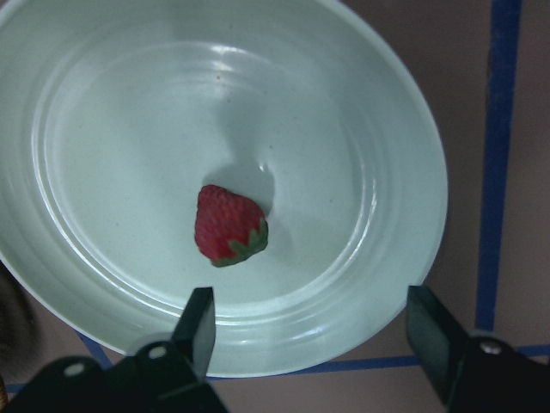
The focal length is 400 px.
**Would a gripper starting at the right edge of the image have more or less risk of hitting the plate @ <136, 103> than one at the left edge?**
Less

**Sliding the plate @ <136, 103> straight sideways out of the frame, which way is the longer trip, right or left?**
Right

